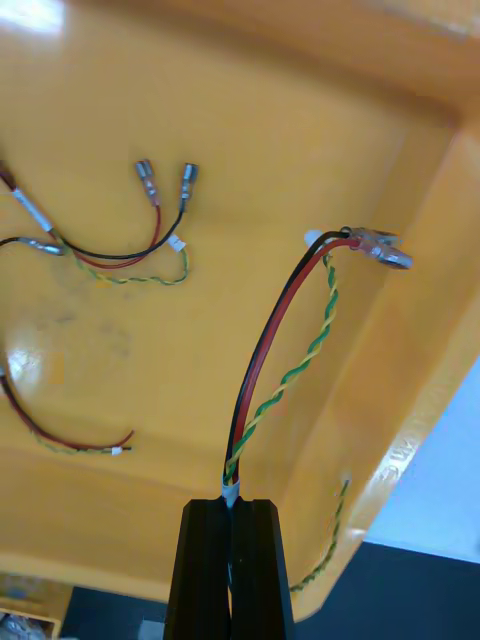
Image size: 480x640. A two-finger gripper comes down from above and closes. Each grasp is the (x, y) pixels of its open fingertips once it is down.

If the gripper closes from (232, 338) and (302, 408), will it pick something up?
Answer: Yes

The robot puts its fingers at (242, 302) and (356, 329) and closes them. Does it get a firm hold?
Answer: No

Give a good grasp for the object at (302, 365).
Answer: [[248, 391], [356, 316]]

